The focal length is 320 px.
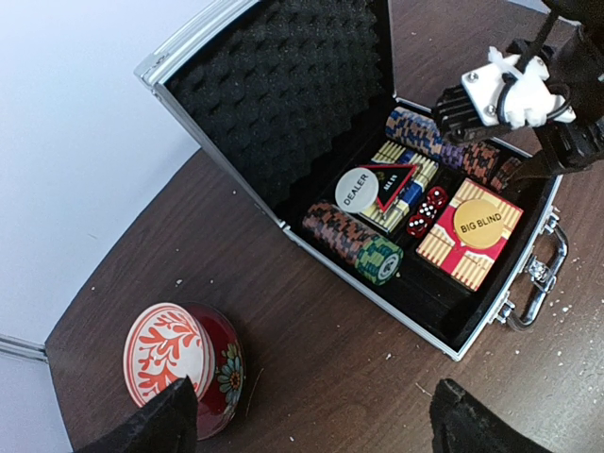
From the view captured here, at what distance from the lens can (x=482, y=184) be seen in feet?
0.90

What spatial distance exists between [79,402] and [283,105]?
522 mm

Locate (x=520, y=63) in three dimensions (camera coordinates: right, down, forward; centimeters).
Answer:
(13.4, -11.0, 15.2)

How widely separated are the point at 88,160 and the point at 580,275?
2.027 feet

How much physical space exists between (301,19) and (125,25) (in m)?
0.28

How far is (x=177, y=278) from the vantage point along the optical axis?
0.39 meters

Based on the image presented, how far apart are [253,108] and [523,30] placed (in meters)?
0.48

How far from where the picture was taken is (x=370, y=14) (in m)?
0.23

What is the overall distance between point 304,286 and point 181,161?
31.8 centimetres

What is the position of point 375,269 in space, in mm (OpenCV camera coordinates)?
(54, 28, 262)

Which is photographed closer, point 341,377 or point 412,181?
point 341,377

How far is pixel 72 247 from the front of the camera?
430 millimetres

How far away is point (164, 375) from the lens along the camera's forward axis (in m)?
0.30

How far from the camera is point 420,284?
275mm

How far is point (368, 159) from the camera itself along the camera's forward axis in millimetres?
328

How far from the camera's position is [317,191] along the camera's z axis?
31.8 cm

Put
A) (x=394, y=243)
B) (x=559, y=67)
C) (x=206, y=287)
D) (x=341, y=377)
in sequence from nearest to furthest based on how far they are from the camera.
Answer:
(x=559, y=67), (x=341, y=377), (x=394, y=243), (x=206, y=287)

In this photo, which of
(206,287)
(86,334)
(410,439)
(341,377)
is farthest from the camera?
(86,334)

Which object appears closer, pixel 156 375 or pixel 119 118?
pixel 156 375

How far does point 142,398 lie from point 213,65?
1.000 feet

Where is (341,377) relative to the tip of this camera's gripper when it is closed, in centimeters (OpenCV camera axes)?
(2.7, 7.6, 17.8)

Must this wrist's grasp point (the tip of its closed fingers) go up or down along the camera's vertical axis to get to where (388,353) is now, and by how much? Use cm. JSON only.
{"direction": "down", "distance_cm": 5.2}

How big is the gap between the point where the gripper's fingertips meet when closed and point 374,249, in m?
0.18

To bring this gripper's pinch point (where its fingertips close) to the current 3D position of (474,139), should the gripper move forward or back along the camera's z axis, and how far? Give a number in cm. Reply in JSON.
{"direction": "forward", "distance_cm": 7.7}

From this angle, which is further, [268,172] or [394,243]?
[394,243]

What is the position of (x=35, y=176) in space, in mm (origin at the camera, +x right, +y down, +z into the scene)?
(-390, -83, 329)

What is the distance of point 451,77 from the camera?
1.213ft
